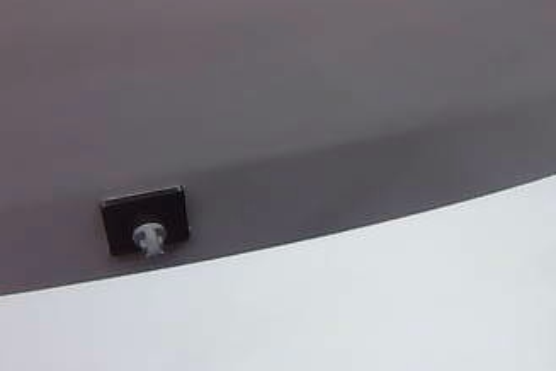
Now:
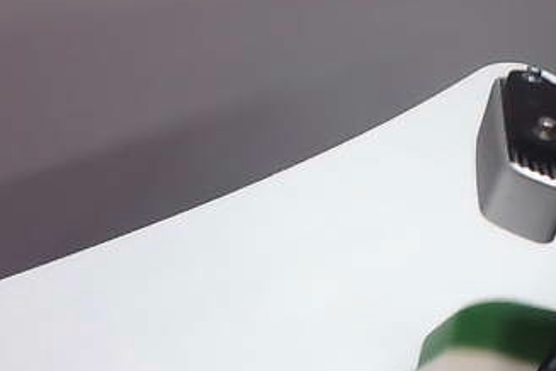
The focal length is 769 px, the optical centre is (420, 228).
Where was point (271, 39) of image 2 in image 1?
[535, 46]
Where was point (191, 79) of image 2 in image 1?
[455, 77]
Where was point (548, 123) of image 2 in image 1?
moved
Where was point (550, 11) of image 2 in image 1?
out of view
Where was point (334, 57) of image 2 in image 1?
out of view
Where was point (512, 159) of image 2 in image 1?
moved
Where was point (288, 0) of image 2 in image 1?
out of view
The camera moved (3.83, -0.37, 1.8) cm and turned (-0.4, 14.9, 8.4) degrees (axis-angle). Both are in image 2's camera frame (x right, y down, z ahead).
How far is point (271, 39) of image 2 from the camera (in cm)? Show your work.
Match in image 1: (535, 46)
Lens distortion: small
Without the rotation = (535, 46) rotated by (0.4, -14.9, -8.4) degrees = (306, 40)
Shift in x = 306 - 271 = 35 px
Pixels from centre = 306 - 420 = -114 px
Depth = (focal length × move right - pixels from centre × move ahead) / shift = (769 × 3.83 - (-114) × 1.8) / 35 = (2945.27 - (-205.2)) / 35 = 3150.47 / 35 = 90.0 cm
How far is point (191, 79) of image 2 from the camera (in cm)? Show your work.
Match in image 1: (455, 77)
Lens distortion: small
Without the rotation = (455, 77) rotated by (0.4, -14.9, -8.4) degrees = (229, 79)
Shift in x = 229 - 191 = 38 px
Pixels from centre = 229 - 420 = -191 px
Depth = (focal length × move right - pixels from centre × move ahead) / shift = (769 × 3.83 - (-191) × 1.8) / 38 = (2945.27 - (-343.8)) / 38 = 3289.07 / 38 = 86.6 cm
